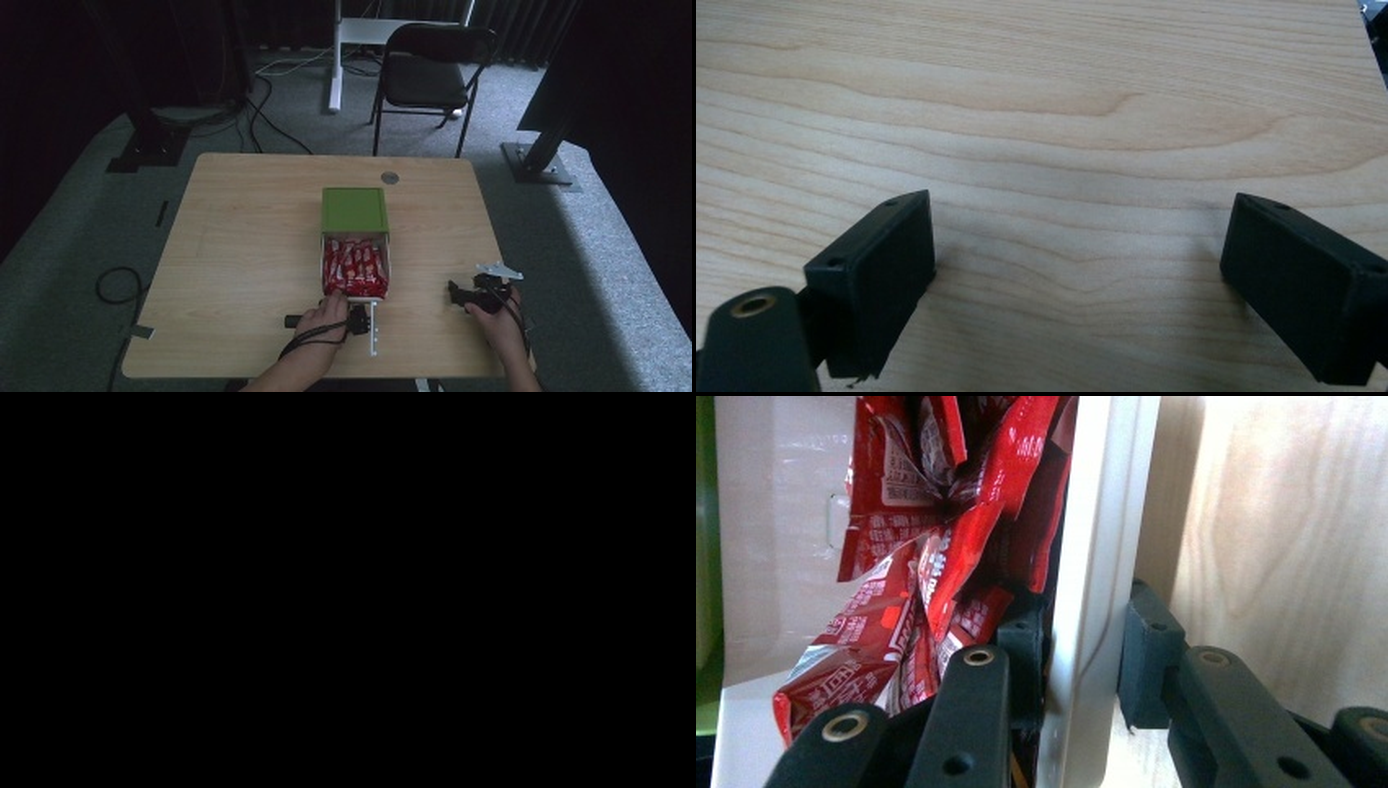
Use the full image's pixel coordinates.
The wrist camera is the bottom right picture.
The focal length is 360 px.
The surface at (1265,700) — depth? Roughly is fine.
0.06 m

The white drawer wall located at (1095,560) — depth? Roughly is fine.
0.08 m

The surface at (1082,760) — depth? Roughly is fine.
0.08 m

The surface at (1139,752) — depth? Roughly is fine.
0.13 m

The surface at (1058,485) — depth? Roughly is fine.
0.08 m

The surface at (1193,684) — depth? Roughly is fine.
0.06 m

